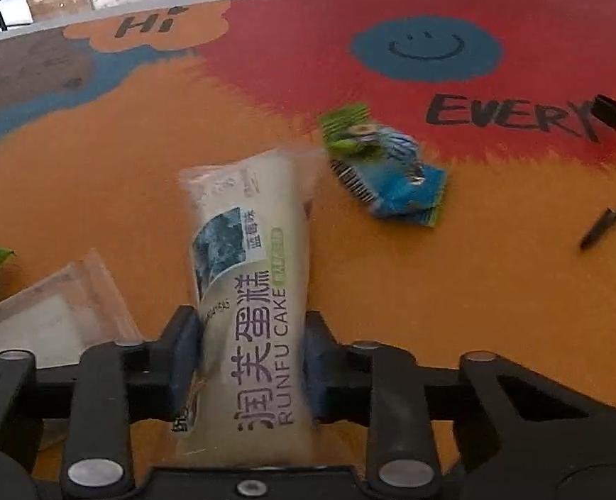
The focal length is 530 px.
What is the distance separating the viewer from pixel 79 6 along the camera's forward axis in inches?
60.67

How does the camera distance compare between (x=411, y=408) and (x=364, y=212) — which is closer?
(x=411, y=408)

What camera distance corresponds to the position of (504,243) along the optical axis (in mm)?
201

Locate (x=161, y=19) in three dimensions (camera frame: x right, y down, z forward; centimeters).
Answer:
(-11.7, -18.6, 38.8)

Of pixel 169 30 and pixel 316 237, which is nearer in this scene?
pixel 316 237

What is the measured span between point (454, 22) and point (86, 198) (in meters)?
0.27

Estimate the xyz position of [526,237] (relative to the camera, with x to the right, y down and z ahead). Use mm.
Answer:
(89, -3, 202)

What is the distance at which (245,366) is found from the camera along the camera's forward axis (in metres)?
0.12

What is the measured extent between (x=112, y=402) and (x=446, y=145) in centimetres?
20.9

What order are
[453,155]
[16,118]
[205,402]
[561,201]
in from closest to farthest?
1. [205,402]
2. [561,201]
3. [453,155]
4. [16,118]

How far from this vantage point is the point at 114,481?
56 mm

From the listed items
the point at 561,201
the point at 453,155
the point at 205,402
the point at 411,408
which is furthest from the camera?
the point at 453,155

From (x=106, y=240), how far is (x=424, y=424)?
187 mm

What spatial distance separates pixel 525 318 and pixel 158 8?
38.6cm

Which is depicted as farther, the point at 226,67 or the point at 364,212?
the point at 226,67

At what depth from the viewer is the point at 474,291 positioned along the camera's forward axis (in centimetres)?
18.9

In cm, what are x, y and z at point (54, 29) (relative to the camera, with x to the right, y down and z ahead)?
(-23.2, -20.1, 41.8)

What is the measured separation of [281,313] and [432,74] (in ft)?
0.69

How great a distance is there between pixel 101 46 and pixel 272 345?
13.46 inches

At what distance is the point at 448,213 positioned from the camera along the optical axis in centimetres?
21.5

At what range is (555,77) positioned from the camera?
27.7 cm

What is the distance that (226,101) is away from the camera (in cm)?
29.1

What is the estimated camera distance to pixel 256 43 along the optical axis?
0.34 meters
